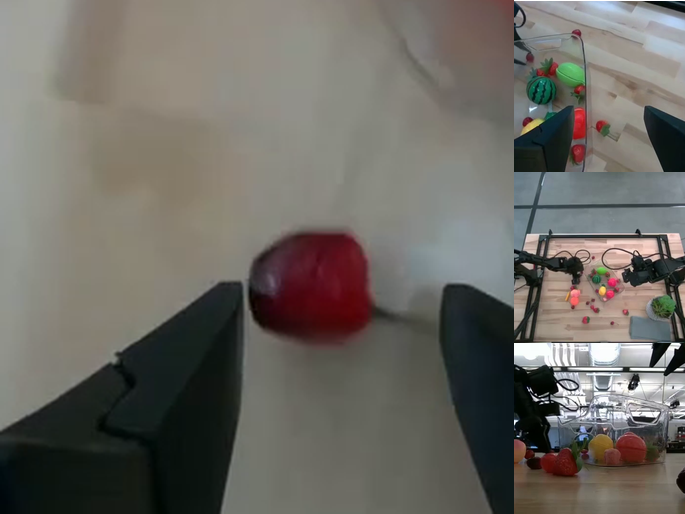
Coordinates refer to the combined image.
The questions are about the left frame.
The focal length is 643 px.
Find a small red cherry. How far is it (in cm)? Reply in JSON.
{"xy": [311, 281], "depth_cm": 10.1}
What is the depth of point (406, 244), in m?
0.123
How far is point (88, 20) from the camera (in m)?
0.134
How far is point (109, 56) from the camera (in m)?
0.132
